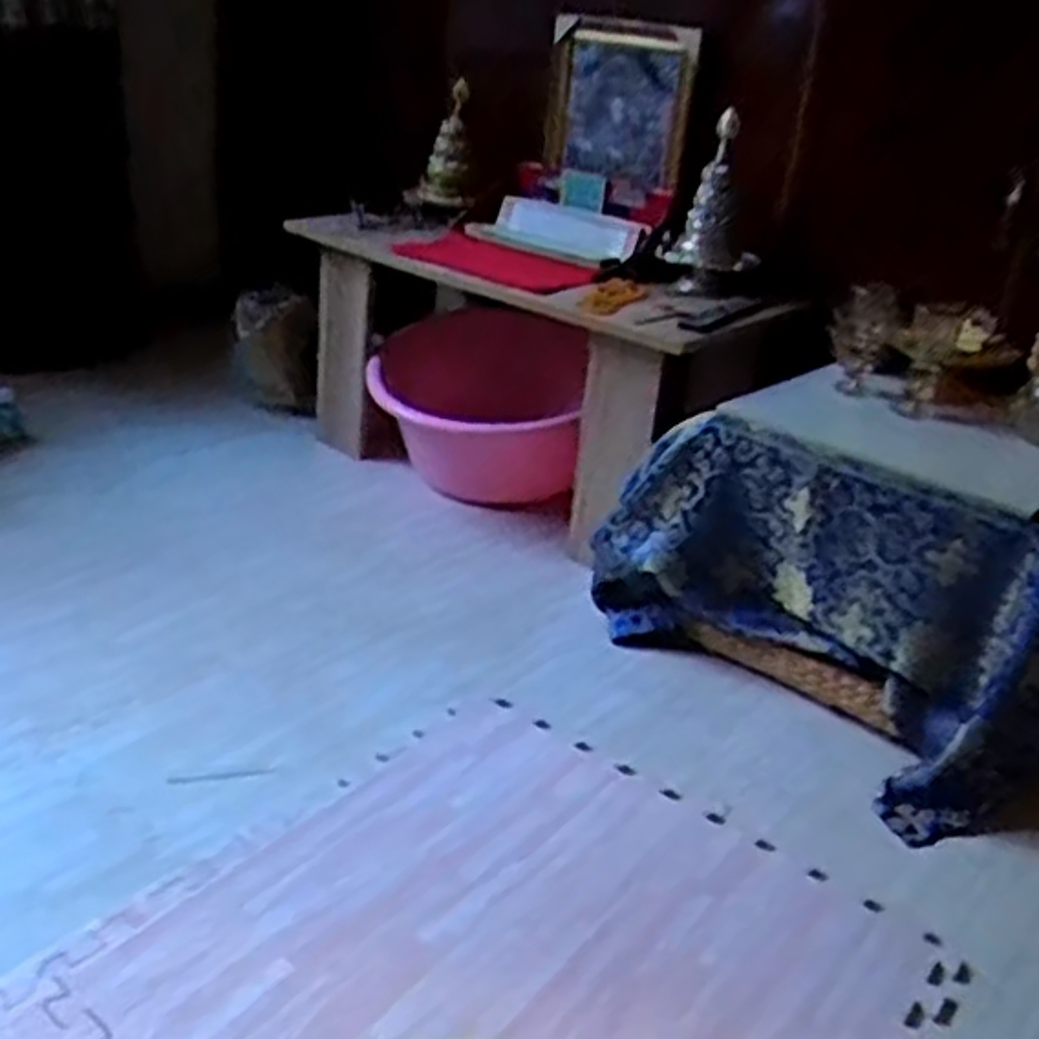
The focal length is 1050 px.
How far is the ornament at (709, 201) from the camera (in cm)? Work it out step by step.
Opposite edges: (725, 110), (747, 272)
Real size: about 23.9 cm
Apparent size = sqrt((747 - 725)^2 + (272 - 110)^2) = 163 px
Depth = focal length * real size / apparent size = 1050 * 23.9 / 163 = 154.0 cm
